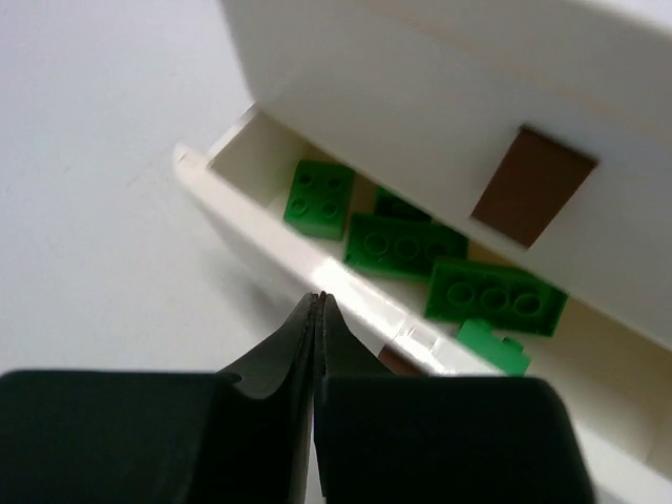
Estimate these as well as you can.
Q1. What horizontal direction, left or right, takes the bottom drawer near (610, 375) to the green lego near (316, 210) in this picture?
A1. left

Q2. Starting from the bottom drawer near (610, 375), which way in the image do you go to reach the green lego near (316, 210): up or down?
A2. up

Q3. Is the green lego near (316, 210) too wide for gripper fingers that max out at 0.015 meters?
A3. yep

